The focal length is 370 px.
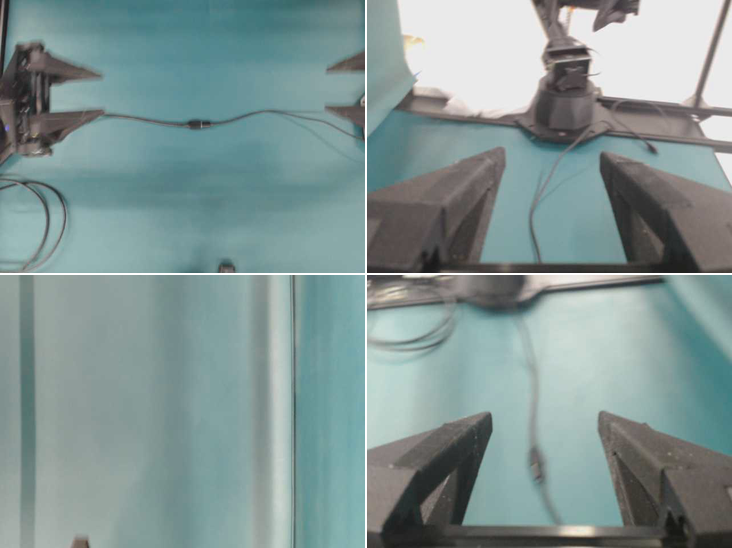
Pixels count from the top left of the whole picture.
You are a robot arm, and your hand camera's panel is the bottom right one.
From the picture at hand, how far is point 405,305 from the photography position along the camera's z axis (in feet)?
1.679

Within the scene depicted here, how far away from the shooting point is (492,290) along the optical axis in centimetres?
50.4
